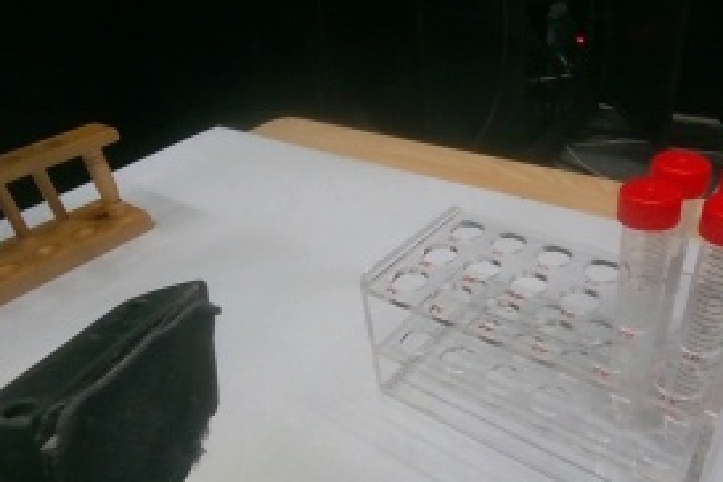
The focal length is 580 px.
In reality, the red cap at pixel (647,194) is 1.9 cm wide.
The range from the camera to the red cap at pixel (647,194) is 19.2 cm.
